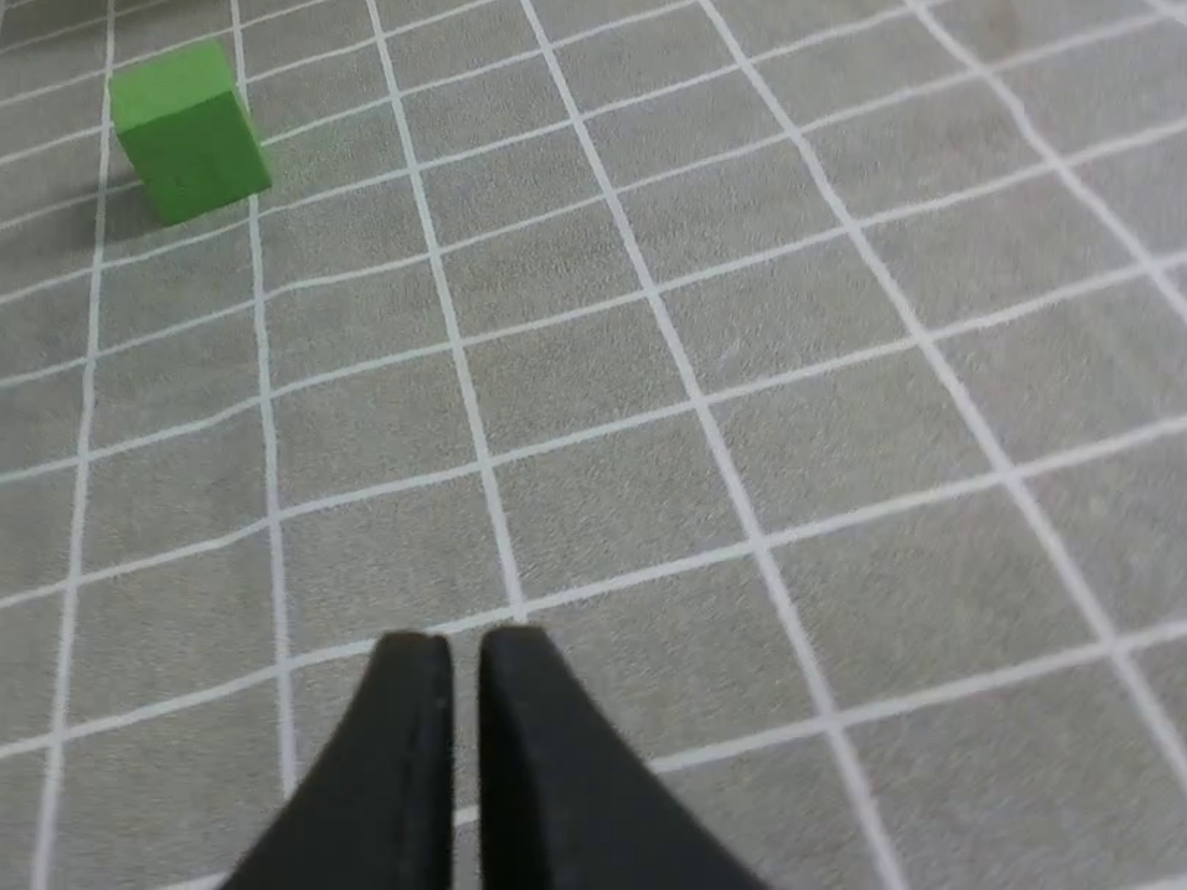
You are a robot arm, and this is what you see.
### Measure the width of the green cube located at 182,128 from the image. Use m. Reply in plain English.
The span of the green cube located at 182,128 from edge to edge is 0.036 metres.

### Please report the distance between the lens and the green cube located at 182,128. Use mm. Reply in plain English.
Looking through the camera, the green cube located at 182,128 is about 387 millimetres away.

